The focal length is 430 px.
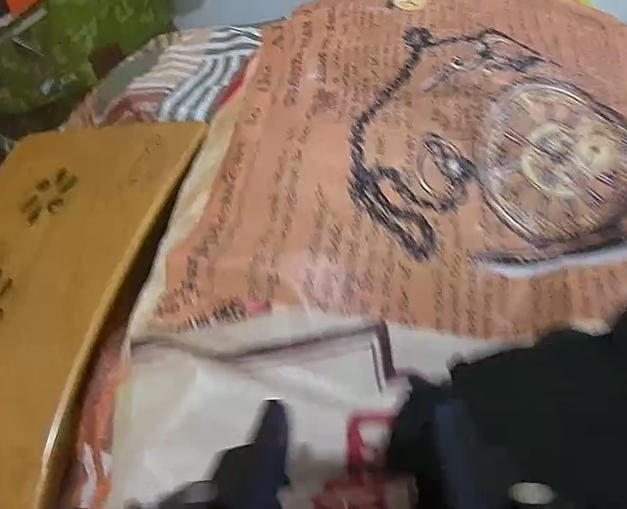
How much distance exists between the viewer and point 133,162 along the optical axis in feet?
1.335

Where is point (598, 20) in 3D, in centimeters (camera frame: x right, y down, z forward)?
(29.2, -26.7, 33.7)

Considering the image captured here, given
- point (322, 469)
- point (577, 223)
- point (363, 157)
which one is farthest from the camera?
point (363, 157)

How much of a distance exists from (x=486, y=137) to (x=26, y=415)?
405mm

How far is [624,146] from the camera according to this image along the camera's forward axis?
242 mm

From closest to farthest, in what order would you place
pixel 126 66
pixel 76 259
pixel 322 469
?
pixel 322 469, pixel 76 259, pixel 126 66

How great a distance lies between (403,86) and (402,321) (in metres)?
0.189

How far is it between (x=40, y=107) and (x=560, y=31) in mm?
1308

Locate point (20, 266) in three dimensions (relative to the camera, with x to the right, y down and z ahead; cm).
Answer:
(-28.8, 0.2, 34.9)

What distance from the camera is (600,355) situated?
16.4cm

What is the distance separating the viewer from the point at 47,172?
43.3 centimetres

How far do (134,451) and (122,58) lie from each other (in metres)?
0.744

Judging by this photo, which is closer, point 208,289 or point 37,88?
point 208,289

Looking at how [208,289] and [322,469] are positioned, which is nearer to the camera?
[322,469]

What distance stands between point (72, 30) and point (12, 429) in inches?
38.43

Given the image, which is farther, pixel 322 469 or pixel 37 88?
pixel 37 88

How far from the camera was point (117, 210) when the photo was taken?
368 millimetres

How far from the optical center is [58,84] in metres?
0.960

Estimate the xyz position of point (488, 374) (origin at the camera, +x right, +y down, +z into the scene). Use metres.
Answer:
(0.079, 0.054, 0.178)

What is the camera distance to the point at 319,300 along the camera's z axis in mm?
240

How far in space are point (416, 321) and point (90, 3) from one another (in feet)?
3.673

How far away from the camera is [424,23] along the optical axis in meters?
0.326

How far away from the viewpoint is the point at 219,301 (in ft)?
0.803
